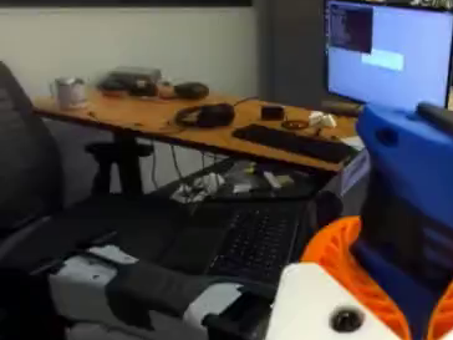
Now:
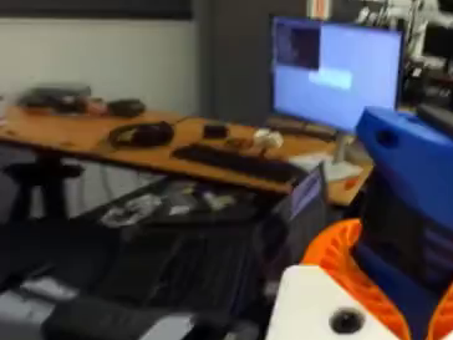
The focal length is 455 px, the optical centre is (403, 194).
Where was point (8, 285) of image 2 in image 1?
[78, 250]
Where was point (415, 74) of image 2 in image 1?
out of view
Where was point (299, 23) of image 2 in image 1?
[353, 4]
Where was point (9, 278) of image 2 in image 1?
[79, 244]
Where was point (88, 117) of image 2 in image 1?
[158, 100]
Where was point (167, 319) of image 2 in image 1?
[215, 287]
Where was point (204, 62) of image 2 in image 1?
[264, 47]
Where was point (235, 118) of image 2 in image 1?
[293, 100]
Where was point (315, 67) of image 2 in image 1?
[367, 49]
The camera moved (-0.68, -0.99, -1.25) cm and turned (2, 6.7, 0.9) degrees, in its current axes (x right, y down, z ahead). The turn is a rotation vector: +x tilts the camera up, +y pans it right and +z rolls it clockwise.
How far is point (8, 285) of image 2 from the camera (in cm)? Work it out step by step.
In image 1: (78, 250)
Lens distortion: small
With the camera's turn undone = (78, 250) rotated by (-2, -6.7, -0.9) degrees = (-11, 279)
Shift in x = -11 - 8 = -19 px
Pixels from centre = -11 - 403 = -414 px
Depth = (focal length * move right - pixels from centre * move ahead) / shift = (455 * (-0.68) - (-414) * (-1.25)) / (-19) = (-309.4 - 517.5) / (-19) = -826.9 / (-19) = 43.5 cm
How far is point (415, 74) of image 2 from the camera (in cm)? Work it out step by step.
In image 1: out of view, so can't triangulate
Estimated depth: about 339.8 cm
